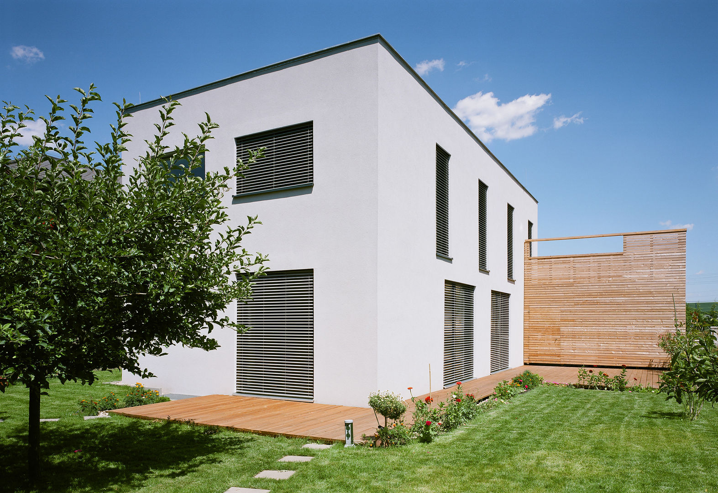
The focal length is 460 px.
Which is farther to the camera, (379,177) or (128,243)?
(379,177)

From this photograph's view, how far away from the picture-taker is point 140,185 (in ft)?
15.3

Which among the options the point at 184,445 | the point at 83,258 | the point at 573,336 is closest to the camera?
the point at 83,258

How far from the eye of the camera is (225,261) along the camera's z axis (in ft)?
17.0

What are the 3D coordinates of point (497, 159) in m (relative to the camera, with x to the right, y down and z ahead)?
(4.73, -2.96, 15.81)

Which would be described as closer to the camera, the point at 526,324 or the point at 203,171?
the point at 203,171

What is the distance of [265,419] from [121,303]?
3814 mm

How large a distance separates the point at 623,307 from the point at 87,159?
17032 millimetres

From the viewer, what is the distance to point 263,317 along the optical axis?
30.7 feet

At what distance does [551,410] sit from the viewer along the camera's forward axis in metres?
8.66

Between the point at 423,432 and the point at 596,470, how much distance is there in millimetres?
2107

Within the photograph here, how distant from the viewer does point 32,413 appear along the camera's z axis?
459cm

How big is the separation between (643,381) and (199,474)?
12362 millimetres

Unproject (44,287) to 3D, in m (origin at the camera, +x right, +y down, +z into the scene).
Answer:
(-2.55, 0.33, 3.75)

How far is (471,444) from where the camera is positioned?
607 centimetres

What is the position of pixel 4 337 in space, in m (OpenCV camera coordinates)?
(-2.73, 0.70, 3.56)

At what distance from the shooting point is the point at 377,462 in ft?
17.1

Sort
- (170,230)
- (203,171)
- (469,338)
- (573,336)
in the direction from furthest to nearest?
(573,336)
(469,338)
(203,171)
(170,230)

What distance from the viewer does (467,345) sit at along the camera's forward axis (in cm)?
1263

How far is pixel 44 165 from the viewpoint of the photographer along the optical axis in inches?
597

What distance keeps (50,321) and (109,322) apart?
1.84 ft

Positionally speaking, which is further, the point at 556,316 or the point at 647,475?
the point at 556,316

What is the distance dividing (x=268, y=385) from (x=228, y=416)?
172 centimetres
